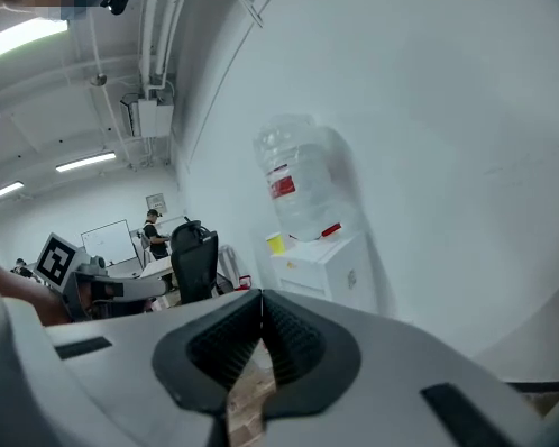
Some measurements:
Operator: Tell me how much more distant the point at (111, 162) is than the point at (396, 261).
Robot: approximately 79.6 inches
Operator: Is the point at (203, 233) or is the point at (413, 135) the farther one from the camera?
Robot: the point at (203, 233)
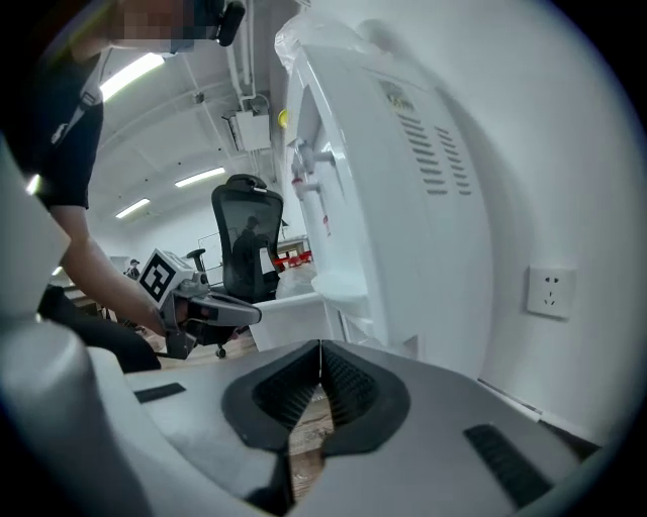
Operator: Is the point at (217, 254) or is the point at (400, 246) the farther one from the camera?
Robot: the point at (217, 254)
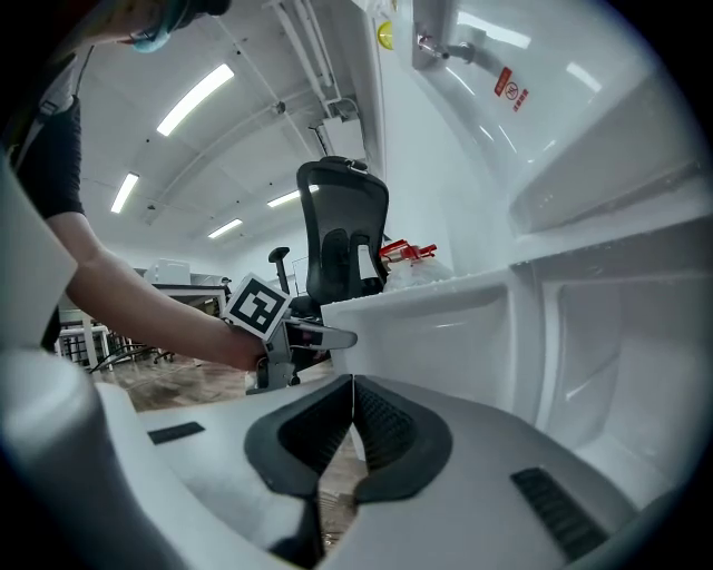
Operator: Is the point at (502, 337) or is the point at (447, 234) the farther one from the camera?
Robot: the point at (447, 234)
